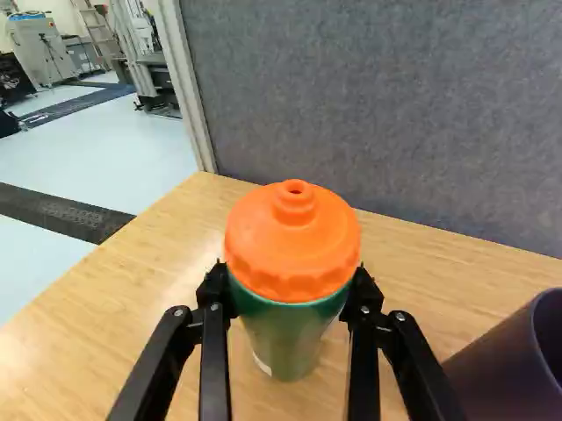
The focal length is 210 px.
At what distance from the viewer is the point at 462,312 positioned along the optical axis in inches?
10.83

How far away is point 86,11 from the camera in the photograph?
166.59 inches

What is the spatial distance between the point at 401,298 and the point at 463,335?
0.253ft

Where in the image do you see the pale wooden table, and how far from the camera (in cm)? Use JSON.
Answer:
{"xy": [113, 350], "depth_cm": 23.8}

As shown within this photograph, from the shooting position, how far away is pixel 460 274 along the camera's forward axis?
12.43 inches

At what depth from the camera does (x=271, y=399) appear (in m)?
0.210

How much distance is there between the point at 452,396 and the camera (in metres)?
0.081

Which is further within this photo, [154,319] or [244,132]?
[244,132]

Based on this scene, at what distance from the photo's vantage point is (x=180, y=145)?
84.80 inches

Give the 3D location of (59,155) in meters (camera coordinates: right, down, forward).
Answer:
(-2.274, -0.632, 2.019)

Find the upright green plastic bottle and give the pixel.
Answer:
(287,333)

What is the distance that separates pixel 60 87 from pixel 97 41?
5.324 feet

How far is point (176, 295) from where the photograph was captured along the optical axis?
0.287 meters

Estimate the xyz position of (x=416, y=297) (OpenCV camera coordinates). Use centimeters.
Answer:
(17.8, 11.0, 28.9)

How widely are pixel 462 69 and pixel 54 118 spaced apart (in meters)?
4.398

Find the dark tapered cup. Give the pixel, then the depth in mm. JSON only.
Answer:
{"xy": [493, 372], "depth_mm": 120}

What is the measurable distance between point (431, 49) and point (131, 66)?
315.8 centimetres

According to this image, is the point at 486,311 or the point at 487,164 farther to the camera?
the point at 487,164

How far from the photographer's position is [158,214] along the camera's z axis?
0.400 meters

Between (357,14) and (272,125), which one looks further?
(272,125)
